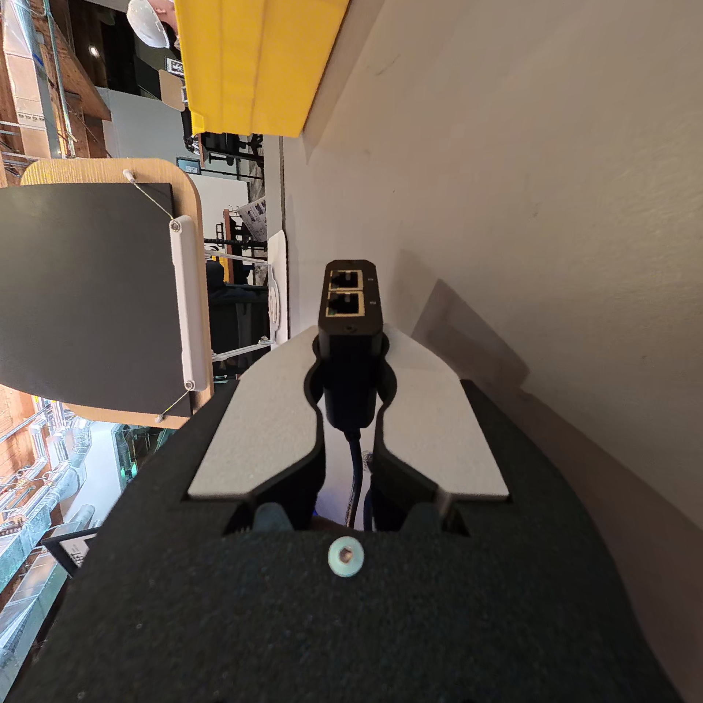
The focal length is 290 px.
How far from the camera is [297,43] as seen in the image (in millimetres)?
209

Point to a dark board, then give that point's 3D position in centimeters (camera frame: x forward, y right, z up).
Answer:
(87, 296), at (38.5, -34.5, 7.2)

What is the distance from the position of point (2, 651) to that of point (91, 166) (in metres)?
4.620

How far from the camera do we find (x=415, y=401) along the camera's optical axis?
0.085 m

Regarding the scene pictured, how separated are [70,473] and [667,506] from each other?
579.2cm

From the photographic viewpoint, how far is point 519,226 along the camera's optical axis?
9.5 cm

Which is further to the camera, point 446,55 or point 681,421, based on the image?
point 446,55

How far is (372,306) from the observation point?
101 millimetres

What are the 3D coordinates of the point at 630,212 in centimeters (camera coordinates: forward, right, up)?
(6.9, 6.6, 3.3)

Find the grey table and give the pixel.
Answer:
[532,190]

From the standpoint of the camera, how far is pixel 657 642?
0.070 meters

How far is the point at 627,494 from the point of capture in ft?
0.241

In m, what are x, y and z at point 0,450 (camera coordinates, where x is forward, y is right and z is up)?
(3.736, -4.449, -1.254)

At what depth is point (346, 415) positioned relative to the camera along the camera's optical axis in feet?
0.388

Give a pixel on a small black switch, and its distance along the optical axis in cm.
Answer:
[349, 304], 10.8 cm

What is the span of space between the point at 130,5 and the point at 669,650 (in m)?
3.057

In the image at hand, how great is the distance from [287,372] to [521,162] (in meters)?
0.100

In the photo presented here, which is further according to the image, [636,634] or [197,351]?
[197,351]

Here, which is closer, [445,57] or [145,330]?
[445,57]

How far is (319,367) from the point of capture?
10.2cm

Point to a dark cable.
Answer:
(355, 471)
